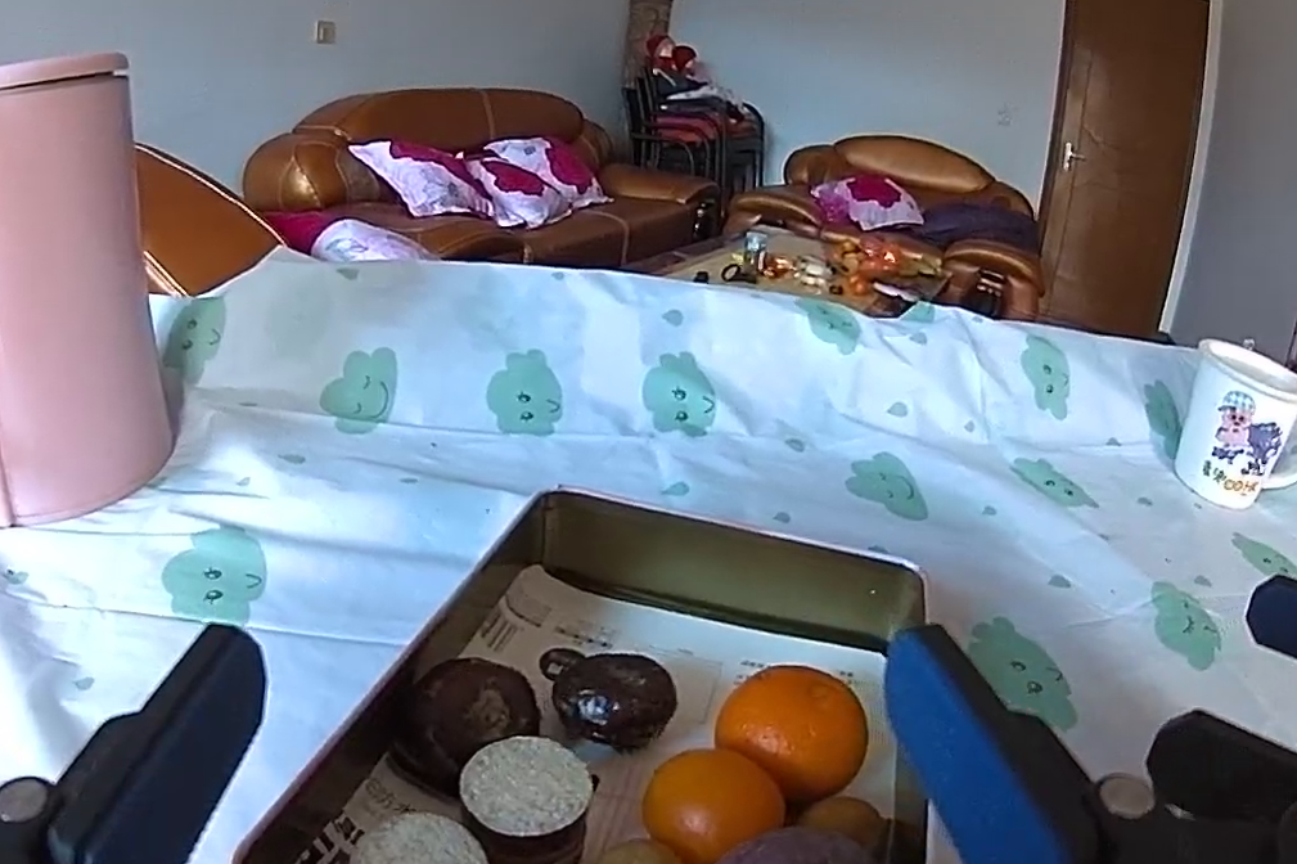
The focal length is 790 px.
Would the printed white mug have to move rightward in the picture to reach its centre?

no

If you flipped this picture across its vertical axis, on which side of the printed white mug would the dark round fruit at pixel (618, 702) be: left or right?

right

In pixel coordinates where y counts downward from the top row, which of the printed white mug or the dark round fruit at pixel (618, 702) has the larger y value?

the dark round fruit

